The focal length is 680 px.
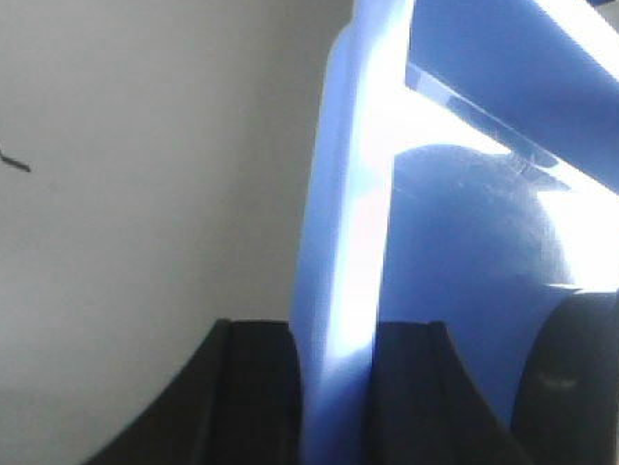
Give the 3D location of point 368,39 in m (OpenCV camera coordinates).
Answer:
(0.011, -0.035, 0.123)

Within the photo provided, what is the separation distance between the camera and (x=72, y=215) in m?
1.16

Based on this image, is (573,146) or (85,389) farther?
(85,389)

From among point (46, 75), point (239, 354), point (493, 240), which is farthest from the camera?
point (46, 75)

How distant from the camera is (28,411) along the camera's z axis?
3.749 feet

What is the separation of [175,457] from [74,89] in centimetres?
118.7

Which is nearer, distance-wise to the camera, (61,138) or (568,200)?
(568,200)

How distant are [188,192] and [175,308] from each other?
223 millimetres

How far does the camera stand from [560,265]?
0.28 m

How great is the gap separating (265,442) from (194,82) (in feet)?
4.30

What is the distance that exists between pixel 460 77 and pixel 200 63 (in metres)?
1.21

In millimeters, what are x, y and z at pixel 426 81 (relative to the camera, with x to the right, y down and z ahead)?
(35, -46, 204)

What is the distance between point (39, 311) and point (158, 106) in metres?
0.42

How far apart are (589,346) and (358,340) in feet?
0.56

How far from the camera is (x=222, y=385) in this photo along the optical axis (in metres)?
0.10

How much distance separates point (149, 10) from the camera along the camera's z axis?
127.1 centimetres

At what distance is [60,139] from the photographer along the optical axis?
1.15 m

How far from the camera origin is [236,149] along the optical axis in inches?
55.88

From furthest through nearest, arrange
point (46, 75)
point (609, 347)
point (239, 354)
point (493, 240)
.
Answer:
point (46, 75) > point (493, 240) > point (609, 347) > point (239, 354)

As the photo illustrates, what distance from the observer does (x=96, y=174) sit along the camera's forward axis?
119.3 centimetres

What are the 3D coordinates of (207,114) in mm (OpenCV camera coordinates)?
(-202, -235, 1358)

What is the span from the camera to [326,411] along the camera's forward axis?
0.11 meters
